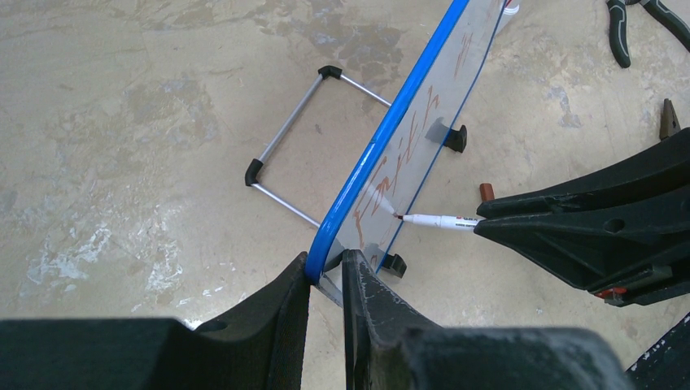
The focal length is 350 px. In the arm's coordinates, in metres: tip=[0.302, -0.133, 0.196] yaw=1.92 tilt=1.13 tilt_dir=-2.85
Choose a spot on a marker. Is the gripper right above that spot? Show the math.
Marker: at (463, 223)
Where the gripper would land: (331, 255)
Offset right in the image ≈ 0.100 m
Offset up in the image ≈ 0.035 m
Image right, in the arm's axes = (cos(yaw), sin(yaw)) = (cos(1.92), sin(1.92)) = (-0.342, 0.940)
Image up, in the arm's axes = (-sin(yaw), cos(yaw)) = (-0.940, -0.342)
Move = offset right × image right + offset up × image up = 0.100 × (-0.342, 0.940) + 0.035 × (-0.940, -0.342) = (-0.067, 0.082) m
Target = tip + move = (0.302, -0.133) + (-0.067, 0.082) = (0.235, -0.051) m
Distance to move = √((-0.067)² + 0.082²) = 0.106 m
Lined up (within 0.02 m)? 0.106 ≥ 0.02, so no
